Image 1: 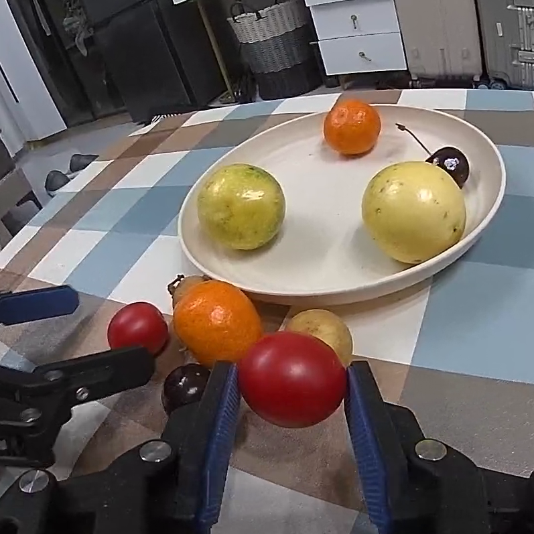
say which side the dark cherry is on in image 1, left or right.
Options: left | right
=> left
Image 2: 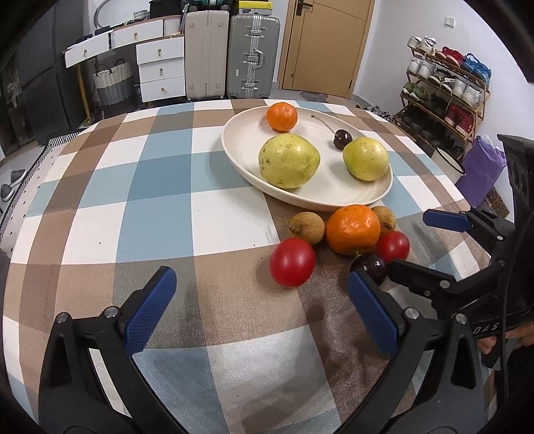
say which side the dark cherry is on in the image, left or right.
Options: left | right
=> right
